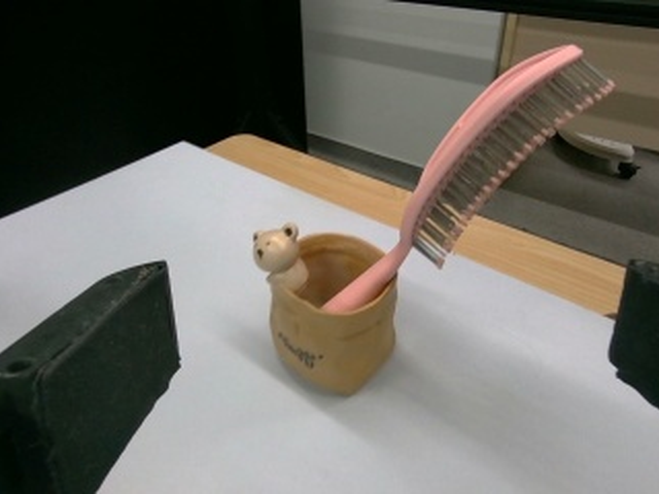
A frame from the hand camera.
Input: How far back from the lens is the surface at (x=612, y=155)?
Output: 161.4 cm
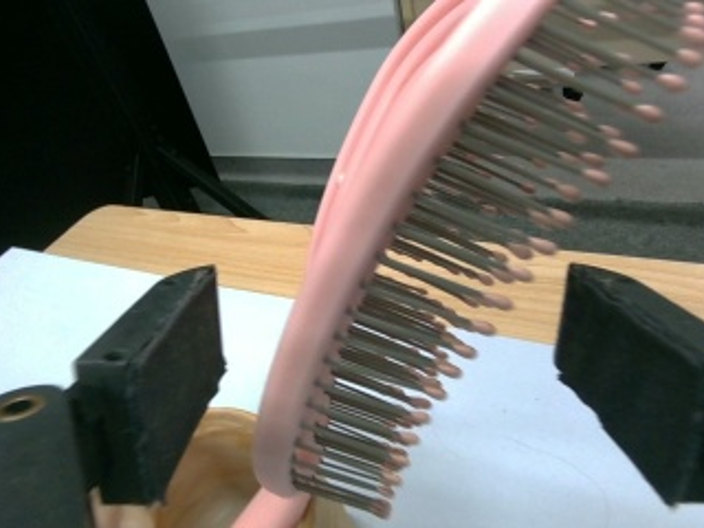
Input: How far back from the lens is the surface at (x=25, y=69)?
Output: 118.0 cm
